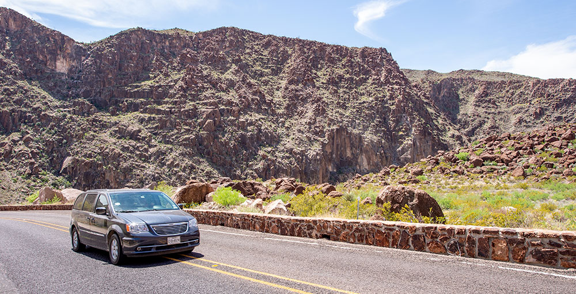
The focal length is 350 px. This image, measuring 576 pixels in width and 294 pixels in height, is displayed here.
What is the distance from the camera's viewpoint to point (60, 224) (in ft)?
54.8

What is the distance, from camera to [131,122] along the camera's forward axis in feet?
252

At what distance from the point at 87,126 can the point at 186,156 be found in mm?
21818

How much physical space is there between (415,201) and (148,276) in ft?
33.0

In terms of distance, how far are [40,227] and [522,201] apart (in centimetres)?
2299

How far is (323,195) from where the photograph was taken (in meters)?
15.7

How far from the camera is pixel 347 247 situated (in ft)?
31.2

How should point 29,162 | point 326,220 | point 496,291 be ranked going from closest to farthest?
point 496,291 → point 326,220 → point 29,162

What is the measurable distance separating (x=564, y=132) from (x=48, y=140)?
8227 cm

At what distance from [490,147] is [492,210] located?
19677 mm

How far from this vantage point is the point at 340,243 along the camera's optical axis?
10.1m

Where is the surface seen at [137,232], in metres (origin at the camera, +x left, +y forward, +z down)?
(3.28, 7.58, 1.87)

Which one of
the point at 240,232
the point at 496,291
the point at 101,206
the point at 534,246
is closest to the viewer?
the point at 496,291

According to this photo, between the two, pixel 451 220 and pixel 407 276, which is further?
pixel 451 220

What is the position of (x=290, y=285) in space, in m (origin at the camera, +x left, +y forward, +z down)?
(-0.05, 6.12, 2.43)

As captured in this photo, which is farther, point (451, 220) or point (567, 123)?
point (567, 123)

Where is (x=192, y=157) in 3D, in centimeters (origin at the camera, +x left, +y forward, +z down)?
(2046, 7462, 235)

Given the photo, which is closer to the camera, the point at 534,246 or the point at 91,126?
the point at 534,246

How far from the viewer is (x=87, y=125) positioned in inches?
2908

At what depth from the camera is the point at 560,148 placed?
26.1m

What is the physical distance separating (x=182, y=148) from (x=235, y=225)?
64228mm

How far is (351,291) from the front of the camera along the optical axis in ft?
18.8

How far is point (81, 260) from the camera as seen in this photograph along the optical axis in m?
8.42
